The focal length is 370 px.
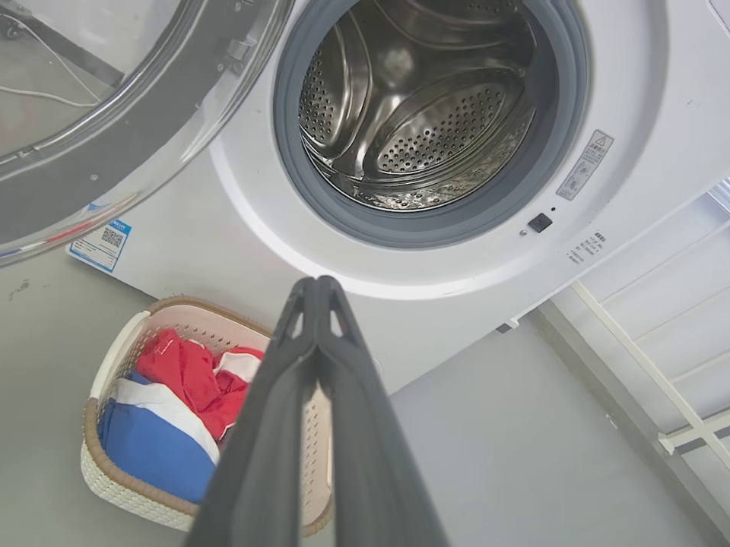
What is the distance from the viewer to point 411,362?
2.178ft

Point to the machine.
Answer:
(610,76)

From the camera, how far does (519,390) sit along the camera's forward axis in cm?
127.9

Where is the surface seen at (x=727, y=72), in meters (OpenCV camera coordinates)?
(0.363, -0.202, 0.373)

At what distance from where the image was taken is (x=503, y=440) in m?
1.04

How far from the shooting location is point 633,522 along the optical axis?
120.8cm

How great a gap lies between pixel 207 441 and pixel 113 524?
6.17 inches

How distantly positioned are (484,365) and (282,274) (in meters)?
0.91

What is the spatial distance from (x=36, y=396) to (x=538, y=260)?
674 millimetres

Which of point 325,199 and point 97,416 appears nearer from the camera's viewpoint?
point 97,416

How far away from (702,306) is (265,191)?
1.95 meters

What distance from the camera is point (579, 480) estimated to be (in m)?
1.17

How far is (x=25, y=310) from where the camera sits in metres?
0.47

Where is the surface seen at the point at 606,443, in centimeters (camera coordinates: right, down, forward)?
(90.5, 64.0, 145.7)

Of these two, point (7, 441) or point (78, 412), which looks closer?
point (7, 441)

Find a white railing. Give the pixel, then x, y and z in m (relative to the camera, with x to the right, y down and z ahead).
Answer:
(683, 407), at (1.401, 0.593, 1.707)

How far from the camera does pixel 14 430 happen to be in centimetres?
38.9

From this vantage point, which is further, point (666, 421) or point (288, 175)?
point (666, 421)

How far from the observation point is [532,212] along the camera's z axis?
0.50m
